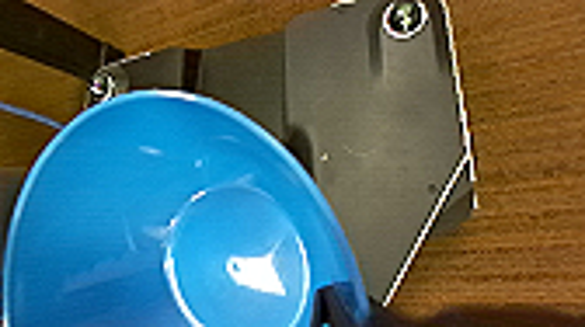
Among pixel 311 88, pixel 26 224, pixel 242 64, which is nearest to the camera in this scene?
pixel 26 224

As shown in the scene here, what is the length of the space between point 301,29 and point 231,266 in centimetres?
40.1

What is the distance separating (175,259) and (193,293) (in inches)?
0.93

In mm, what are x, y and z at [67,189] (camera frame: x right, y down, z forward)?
(-112, 13, 157)

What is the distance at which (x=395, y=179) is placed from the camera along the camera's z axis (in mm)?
398

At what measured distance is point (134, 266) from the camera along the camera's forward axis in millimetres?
182

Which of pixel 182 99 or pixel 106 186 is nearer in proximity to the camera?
pixel 182 99

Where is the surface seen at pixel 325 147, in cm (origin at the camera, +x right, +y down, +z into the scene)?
(4.7, -2.2, 43.4)

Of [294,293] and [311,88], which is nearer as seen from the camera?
[294,293]

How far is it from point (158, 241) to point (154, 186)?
0.037 meters

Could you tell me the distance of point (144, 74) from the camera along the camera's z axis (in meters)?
0.585

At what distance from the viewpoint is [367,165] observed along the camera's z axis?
0.413 metres

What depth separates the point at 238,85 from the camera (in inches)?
21.69

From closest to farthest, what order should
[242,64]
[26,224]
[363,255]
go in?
[26,224]
[363,255]
[242,64]

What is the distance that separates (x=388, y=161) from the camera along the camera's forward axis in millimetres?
406

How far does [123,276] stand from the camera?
17.9 cm

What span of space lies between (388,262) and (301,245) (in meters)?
0.246

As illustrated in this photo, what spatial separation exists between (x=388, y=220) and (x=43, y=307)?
33.5cm

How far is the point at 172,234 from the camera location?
194 millimetres

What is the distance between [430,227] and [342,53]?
10.37 inches

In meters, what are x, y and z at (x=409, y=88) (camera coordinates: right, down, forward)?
(0.155, -0.099, 0.416)

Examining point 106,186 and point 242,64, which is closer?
point 106,186

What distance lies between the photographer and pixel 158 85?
0.567m
